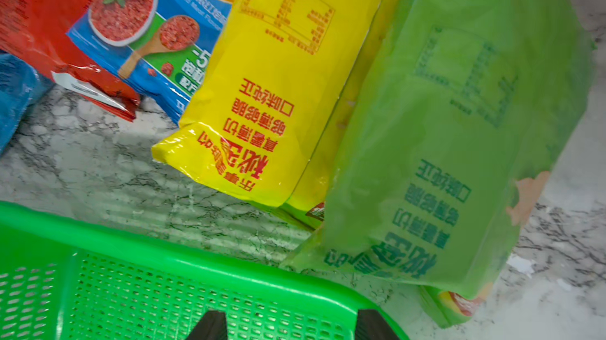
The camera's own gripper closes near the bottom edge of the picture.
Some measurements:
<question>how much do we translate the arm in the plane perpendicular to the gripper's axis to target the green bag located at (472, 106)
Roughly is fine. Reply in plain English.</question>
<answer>Translate 8 cm to the right and 6 cm up.</answer>
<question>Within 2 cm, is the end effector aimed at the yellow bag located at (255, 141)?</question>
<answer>No</answer>
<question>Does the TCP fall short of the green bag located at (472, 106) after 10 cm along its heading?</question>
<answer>No</answer>
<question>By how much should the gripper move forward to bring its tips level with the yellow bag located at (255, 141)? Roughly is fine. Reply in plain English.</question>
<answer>Still 9 cm.</answer>
